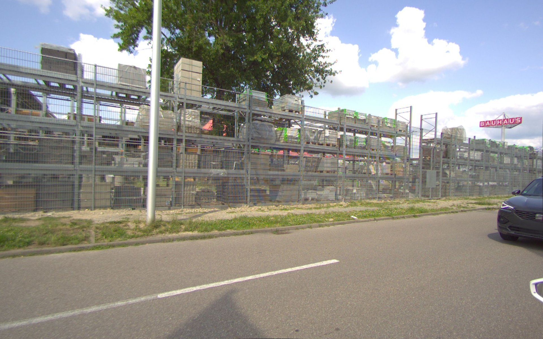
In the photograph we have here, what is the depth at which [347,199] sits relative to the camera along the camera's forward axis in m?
13.5

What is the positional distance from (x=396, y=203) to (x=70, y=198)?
42.8 feet

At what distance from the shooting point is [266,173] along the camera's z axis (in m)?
11.6

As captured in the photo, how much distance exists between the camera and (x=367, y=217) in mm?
9608

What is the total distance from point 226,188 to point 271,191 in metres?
2.94

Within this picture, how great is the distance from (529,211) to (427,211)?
5185mm

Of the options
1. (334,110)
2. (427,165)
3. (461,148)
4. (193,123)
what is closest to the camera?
(193,123)

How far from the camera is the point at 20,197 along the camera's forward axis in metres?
7.62

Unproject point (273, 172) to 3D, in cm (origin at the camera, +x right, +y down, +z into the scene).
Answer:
(0, 5, 1166)

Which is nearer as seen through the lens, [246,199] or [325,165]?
[246,199]

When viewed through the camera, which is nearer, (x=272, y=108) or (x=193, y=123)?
(x=193, y=123)

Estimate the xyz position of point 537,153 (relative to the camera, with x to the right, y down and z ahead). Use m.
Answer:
(26.77, -1.78, 28.21)

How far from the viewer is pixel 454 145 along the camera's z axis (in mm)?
19022

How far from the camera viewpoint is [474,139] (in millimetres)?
22893

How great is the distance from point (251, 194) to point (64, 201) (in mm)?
6083

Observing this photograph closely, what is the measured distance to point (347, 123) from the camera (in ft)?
45.9

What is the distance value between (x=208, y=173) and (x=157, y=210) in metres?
2.22

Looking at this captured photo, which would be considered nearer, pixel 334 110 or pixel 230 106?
pixel 230 106

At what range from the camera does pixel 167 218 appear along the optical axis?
7288 millimetres

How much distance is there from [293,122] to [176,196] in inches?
262

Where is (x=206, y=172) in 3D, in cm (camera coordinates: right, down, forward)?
(-247, 5, 1032)

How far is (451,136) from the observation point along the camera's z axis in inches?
808

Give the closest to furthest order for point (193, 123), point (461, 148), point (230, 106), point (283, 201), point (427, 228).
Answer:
point (427, 228), point (193, 123), point (230, 106), point (283, 201), point (461, 148)
